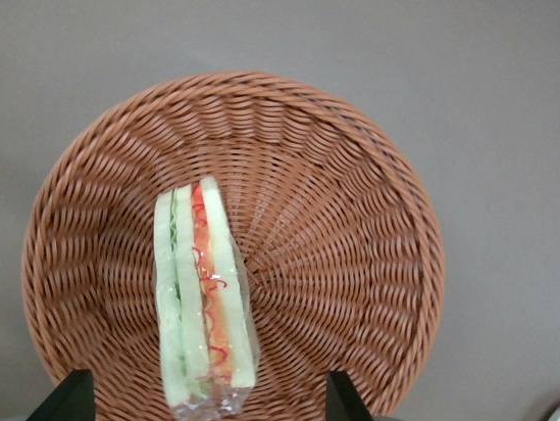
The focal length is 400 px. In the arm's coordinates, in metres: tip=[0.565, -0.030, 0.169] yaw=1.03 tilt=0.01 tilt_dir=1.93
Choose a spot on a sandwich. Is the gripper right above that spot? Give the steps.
Sandwich: pixel (201, 296)
Spot straight below the gripper: (219, 329)
Offset right in the image: about -0.011 m
Offset up in the image: about 0.015 m
Image right, in the arm's axes = (cos(yaw), sin(yaw)) = (cos(1.03), sin(1.03)) = (0.515, 0.857)
Image up, in the arm's axes = (-sin(yaw), cos(yaw)) = (-0.857, 0.515)
Move = offset right * image right + offset up * image up = -0.011 * (0.515, 0.857) + 0.015 * (-0.857, 0.515) = (-0.019, -0.002) m
Goal = tip + move = (0.565, -0.030) + (-0.019, -0.002) = (0.546, -0.032) m
Length of the move = sqrt((-0.019)^2 + (-0.002)^2) = 0.019 m
Lined up (within 0.02 m)? 0.019 < 0.02, so yes
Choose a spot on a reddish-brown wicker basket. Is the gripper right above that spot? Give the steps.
Reddish-brown wicker basket: pixel (342, 255)
Spot straight below the gripper: (219, 329)
Offset right in the image: about 0.091 m
Offset up in the image: about 0.025 m
Image right, in the arm's axes = (cos(yaw), sin(yaw)) = (cos(1.03), sin(1.03)) = (0.515, 0.857)
Image up, in the arm's axes = (-sin(yaw), cos(yaw)) = (-0.857, 0.515)
Move = offset right * image right + offset up * image up = 0.091 * (0.515, 0.857) + 0.025 * (-0.857, 0.515) = (0.025, 0.091) m
Goal = tip + move = (0.565, -0.030) + (0.025, 0.091) = (0.590, 0.061) m
Length of the move = sqrt(0.025^2 + 0.091^2) = 0.094 m
Lined up (within 0.02 m)? 0.094 >= 0.02, so no
